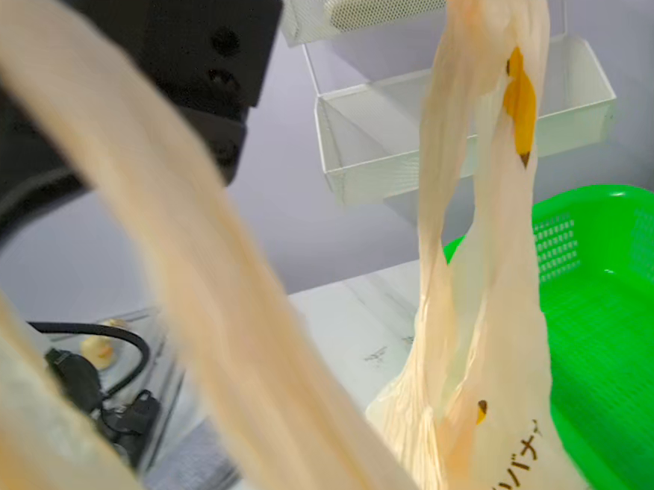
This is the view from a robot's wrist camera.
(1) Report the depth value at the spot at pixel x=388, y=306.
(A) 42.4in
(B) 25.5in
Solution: (B) 25.5in
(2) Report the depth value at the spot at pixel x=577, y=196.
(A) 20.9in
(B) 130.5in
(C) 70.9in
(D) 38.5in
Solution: (A) 20.9in
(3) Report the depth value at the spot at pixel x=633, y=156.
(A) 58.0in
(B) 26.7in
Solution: (B) 26.7in
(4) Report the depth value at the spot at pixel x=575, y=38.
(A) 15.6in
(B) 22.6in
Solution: (B) 22.6in
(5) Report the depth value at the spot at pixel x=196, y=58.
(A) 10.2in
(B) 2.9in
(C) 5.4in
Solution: (C) 5.4in
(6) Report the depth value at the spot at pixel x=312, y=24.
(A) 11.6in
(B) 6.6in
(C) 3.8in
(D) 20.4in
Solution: (D) 20.4in
